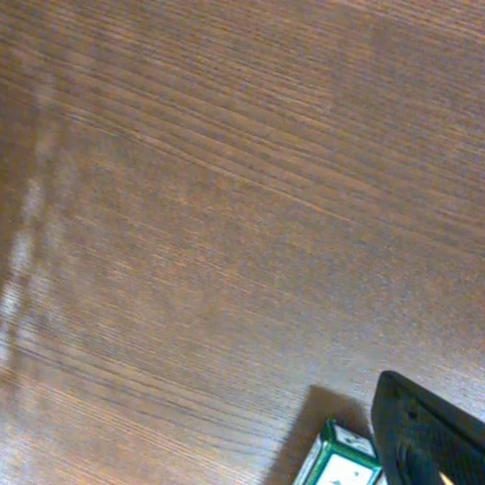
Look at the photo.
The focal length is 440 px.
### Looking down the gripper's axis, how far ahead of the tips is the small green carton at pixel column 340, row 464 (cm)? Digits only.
9.7

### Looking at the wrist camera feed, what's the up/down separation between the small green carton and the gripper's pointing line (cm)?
15.0 down

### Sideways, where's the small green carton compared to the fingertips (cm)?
9.1 to the right

